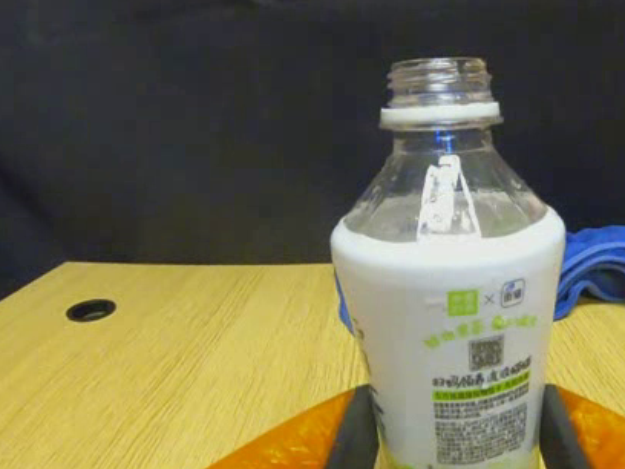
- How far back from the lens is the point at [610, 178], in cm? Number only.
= 42.4
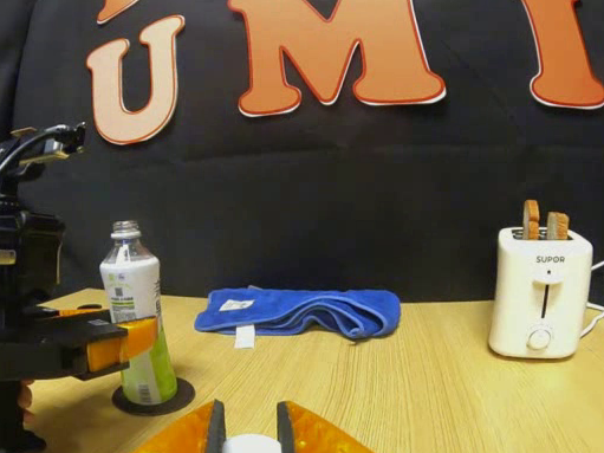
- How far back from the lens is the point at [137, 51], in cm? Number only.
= 72.1
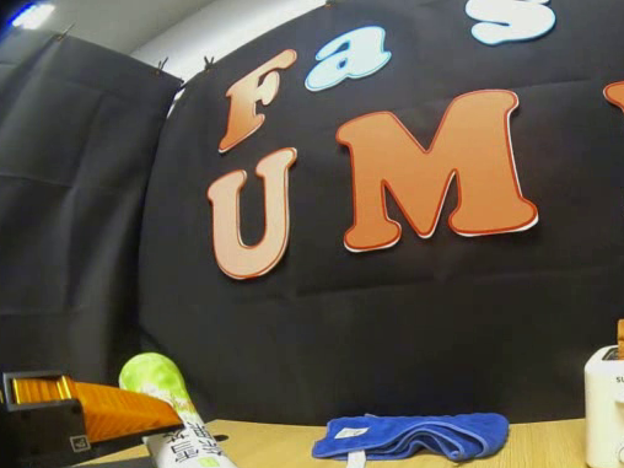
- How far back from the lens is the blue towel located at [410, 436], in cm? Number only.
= 51.1
